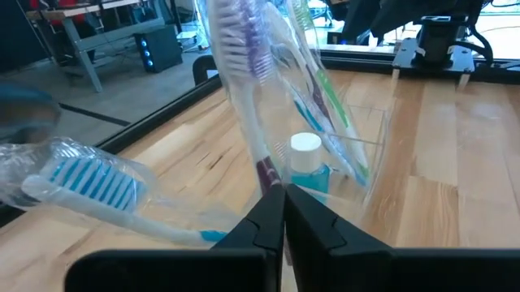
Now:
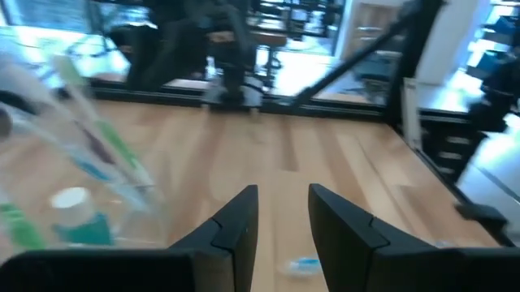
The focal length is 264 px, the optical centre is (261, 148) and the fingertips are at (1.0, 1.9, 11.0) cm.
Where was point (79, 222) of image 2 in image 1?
[309, 170]
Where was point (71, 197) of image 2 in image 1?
[306, 142]
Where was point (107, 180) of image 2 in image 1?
[322, 132]
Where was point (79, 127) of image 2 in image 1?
[309, 74]
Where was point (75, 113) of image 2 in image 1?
[306, 59]
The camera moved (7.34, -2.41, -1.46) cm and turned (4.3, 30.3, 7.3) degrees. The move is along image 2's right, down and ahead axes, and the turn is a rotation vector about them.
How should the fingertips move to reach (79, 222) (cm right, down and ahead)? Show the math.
In image 1: (309, 170)
Lens distortion: small
Corrected for the turn = (309, 170) rotated by (-4.3, -30.3, -7.3) degrees = (169, 195)
Shift in x = 169 - 79 = 90 px
Pixels from centre = 169 - 261 = -92 px
Depth = (focal length · move right - pixels from centre · move ahead) / shift = (264 · 7.34 - (-92) · (-1.46)) / 90 = (1937.76 - 134.32) / 90 = 1803.44 / 90 = 20.0 cm
Right of the camera ≈ -14.0 cm
Down from the camera ≈ 5.7 cm
Offset = (right, down, depth) - fingertips = (-14.0, 5.7, 20.0) - (1.0, 1.9, 11.0) = (-15.0, 3.8, 9.0) cm
If I closed now, would that point be between the fingertips? no
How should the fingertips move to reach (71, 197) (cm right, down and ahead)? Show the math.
In image 1: (306, 142)
Lens distortion: small
Corrected for the turn = (306, 142) rotated by (-4.3, -30.3, -7.3) degrees = (162, 166)
Shift in x = 162 - 71 = 91 px
Pixels from centre = 162 - 261 = -99 px
Depth = (focal length · move right - pixels from centre · move ahead) / shift = (264 · 7.34 - (-99) · (-1.46)) / 91 = (1937.76 - 144.54) / 91 = 1793.22 / 91 = 19.7 cm
Right of the camera ≈ -14.4 cm
Down from the camera ≈ 3.7 cm
Offset = (right, down, depth) - fingertips = (-14.4, 3.7, 19.7) - (1.0, 1.9, 11.0) = (-15.4, 1.8, 8.7) cm
If I closed now, would that point be between the fingertips? no
